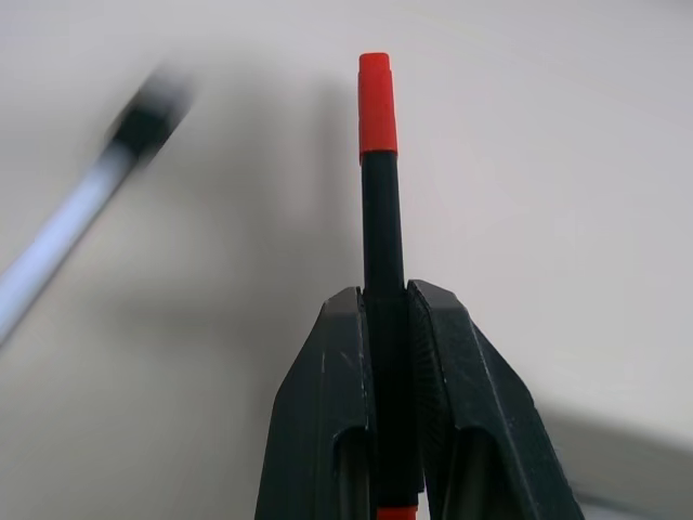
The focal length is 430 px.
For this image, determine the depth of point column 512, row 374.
About 6.7 cm.
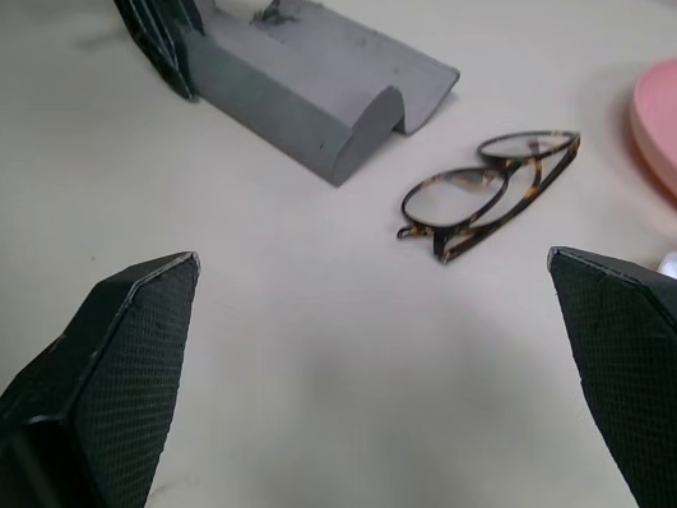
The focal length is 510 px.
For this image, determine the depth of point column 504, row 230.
About 25.3 cm.
